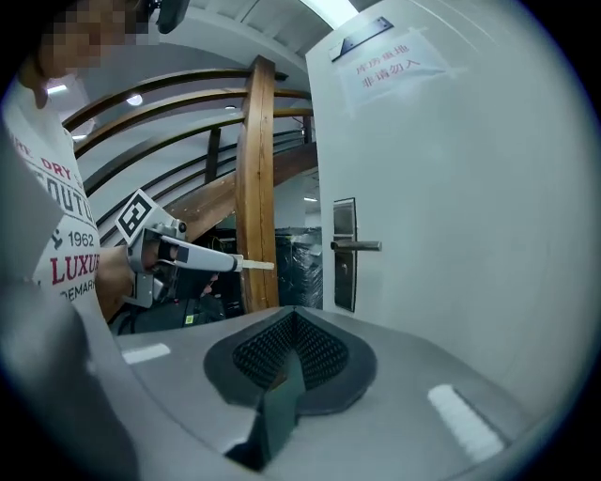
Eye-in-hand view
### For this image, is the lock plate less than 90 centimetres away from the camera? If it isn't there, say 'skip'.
yes

